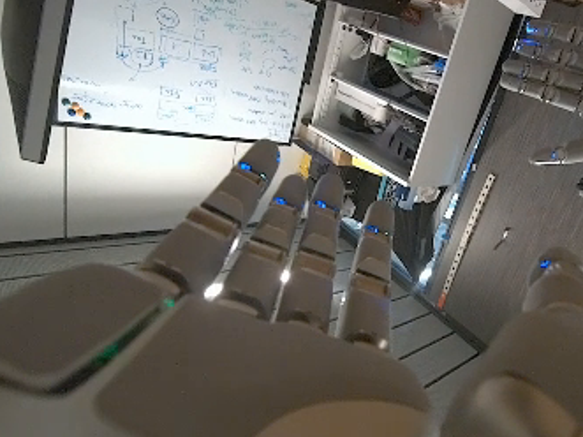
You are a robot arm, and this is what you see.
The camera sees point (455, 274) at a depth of 7.7 ft.
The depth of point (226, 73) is 6.9 ft.
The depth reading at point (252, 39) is 6.9 ft.
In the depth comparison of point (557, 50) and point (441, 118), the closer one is point (557, 50).
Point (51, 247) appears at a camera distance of 7.5 ft.
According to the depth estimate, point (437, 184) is 7.1 ft from the camera.
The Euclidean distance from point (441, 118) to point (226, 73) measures 3.7 ft.
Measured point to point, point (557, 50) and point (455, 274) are 7.3 ft apart.
